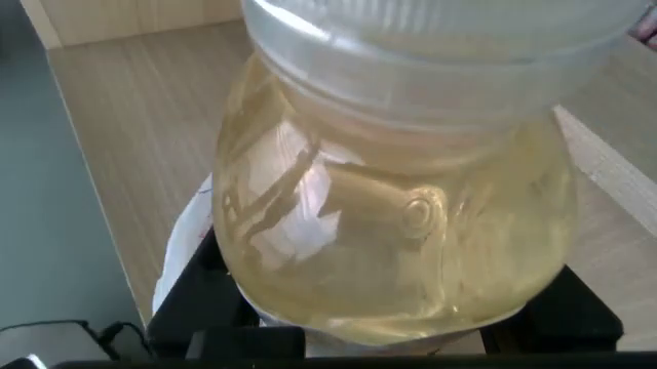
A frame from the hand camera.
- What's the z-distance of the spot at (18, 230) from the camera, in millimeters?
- Around 1046 mm.
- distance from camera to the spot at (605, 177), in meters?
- 0.230 m from the camera.
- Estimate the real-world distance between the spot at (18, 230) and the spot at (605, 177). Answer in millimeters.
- ~1442 mm
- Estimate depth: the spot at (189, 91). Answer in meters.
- About 0.534 m from the camera.
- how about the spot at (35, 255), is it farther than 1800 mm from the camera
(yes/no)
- No.
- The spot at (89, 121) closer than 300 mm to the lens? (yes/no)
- No.
